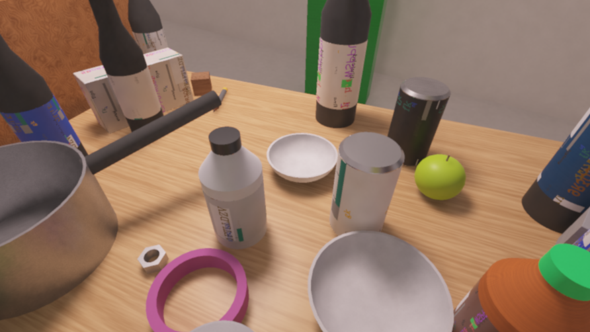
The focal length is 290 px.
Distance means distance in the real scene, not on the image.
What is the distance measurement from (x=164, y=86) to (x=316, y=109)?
0.958ft

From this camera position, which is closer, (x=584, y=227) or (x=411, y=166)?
(x=584, y=227)

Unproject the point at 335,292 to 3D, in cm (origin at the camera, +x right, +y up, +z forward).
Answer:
(4.2, -13.1, 30.3)

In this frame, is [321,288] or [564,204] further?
[564,204]

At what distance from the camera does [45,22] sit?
510 mm

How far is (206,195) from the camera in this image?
0.299 metres

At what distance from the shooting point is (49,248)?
0.889 feet

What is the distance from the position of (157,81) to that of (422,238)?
0.512 m

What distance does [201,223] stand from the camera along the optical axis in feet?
1.230

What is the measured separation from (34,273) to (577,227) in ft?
1.791

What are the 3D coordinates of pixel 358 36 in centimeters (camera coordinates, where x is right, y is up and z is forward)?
(9.6, 19.3, 43.8)

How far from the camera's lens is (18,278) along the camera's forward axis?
26.2cm

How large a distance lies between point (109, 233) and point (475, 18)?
2840 mm

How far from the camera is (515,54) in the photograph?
7.511 ft

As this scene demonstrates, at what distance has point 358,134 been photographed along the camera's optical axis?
0.315 metres

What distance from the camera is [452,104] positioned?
2511 mm

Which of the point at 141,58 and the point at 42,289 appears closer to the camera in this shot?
the point at 42,289
